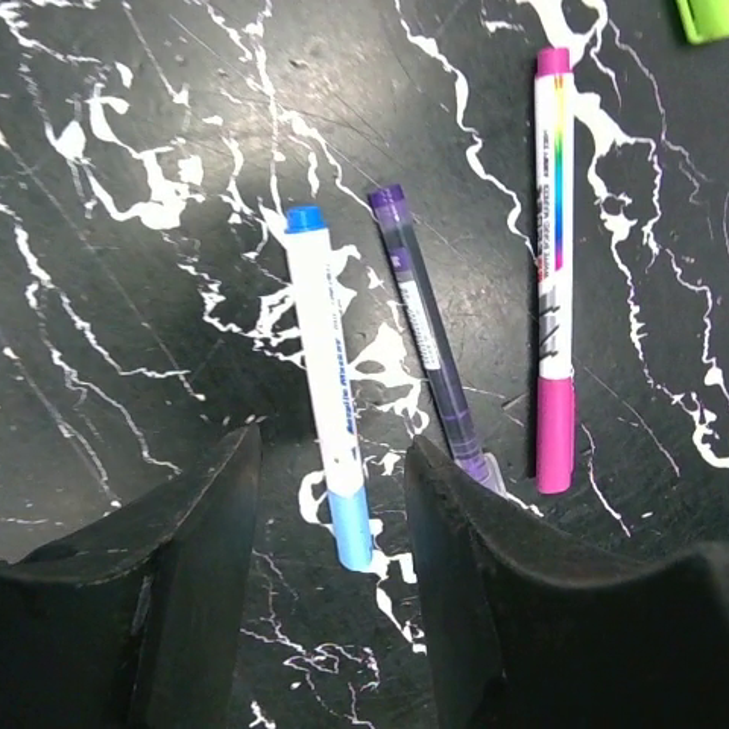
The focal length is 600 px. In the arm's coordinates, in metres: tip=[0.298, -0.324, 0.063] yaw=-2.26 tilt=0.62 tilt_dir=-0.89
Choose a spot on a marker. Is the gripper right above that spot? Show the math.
Marker: pixel (555, 79)
Spot straight below the gripper: (314, 394)
Error right in the picture ≈ 0.070 m
Error up in the picture ≈ 0.093 m
Picture right, in the arm's axes = (cos(yaw), sin(yaw)) = (cos(-2.26), sin(-2.26)) = (-0.636, -0.772)
Picture up, in the arm's axes = (-sin(yaw), cos(yaw)) = (0.772, -0.636)
Move = error right × picture right + error up × picture up = 0.070 × (-0.636, -0.772) + 0.093 × (0.772, -0.636) = (0.027, -0.113) m
Goal = tip + move = (0.298, -0.324) + (0.027, -0.113) = (0.325, -0.437) m
Distance to move = √(0.027² + (-0.113)²) = 0.116 m
Lined up (within 0.02 m)? 0.116 ≥ 0.02, so no
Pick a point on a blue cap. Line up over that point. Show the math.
Blue cap: pixel (306, 219)
Spot straight below the gripper: (314, 394)
Error right in the picture ≈ -0.002 m
Error up in the picture ≈ 0.054 m
Picture right, in the arm's axes = (cos(yaw), sin(yaw)) = (cos(-2.26), sin(-2.26)) = (-0.636, -0.772)
Picture up, in the arm's axes = (-sin(yaw), cos(yaw)) = (0.772, -0.636)
Move = error right × picture right + error up × picture up = -0.002 × (-0.636, -0.772) + 0.054 × (0.772, -0.636) = (0.043, -0.033) m
Goal = tip + move = (0.298, -0.324) + (0.043, -0.033) = (0.341, -0.357) m
Distance to move = √(0.043² + (-0.033)²) = 0.054 m
Lined up before moving (within 0.02 m)? 0.054 ≥ 0.02, so no
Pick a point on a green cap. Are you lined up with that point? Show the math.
Green cap: pixel (717, 23)
Spot straight below the gripper: (314, 394)
Error right in the picture ≈ 0.119 m
Error up in the picture ≈ 0.109 m
Picture right, in the arm's axes = (cos(yaw), sin(yaw)) = (cos(-2.26), sin(-2.26)) = (-0.636, -0.772)
Picture up, in the arm's axes = (-sin(yaw), cos(yaw)) = (0.772, -0.636)
Move = error right × picture right + error up × picture up = 0.119 × (-0.636, -0.772) + 0.109 × (0.772, -0.636) = (0.008, -0.161) m
Goal = tip + move = (0.298, -0.324) + (0.008, -0.161) = (0.306, -0.485) m
Distance to move = √(0.008² + (-0.161)²) = 0.161 m
Lined up (within 0.02 m)? 0.161 ≥ 0.02, so no
